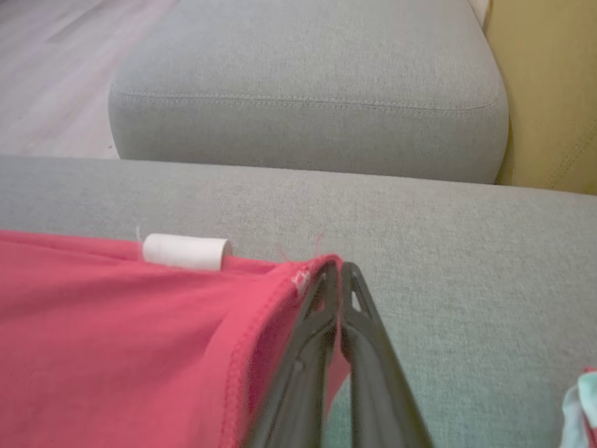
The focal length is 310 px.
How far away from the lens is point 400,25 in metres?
0.436

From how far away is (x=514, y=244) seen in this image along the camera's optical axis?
0.621ft

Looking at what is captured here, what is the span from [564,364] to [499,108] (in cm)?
34.1

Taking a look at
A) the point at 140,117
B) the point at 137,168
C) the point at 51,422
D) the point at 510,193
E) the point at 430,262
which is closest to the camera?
the point at 51,422

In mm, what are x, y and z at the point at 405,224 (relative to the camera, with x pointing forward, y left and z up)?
(207, -74, 0)

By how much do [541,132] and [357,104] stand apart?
0.742ft

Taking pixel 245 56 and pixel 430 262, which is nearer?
pixel 430 262

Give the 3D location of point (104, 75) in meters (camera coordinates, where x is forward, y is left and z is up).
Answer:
(1.185, 0.679, 0.520)

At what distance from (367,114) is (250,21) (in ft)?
0.738

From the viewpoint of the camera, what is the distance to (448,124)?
1.196 feet

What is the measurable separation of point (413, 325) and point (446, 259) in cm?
5.4

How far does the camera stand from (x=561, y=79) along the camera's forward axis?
30.9 cm

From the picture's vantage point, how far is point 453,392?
0.428ft

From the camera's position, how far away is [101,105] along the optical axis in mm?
1058

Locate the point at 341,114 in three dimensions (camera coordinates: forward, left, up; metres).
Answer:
(0.377, -0.052, 0.132)

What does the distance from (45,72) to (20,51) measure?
304 mm

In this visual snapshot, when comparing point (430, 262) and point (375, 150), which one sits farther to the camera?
point (375, 150)

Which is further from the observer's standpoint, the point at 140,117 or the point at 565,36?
the point at 140,117

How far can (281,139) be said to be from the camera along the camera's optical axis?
40.1 centimetres

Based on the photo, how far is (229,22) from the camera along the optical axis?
460mm

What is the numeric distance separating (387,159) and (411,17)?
0.239 meters

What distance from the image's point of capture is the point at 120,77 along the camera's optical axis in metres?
0.443

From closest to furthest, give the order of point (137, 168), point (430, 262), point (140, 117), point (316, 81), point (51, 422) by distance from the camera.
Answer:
1. point (51, 422)
2. point (430, 262)
3. point (137, 168)
4. point (316, 81)
5. point (140, 117)
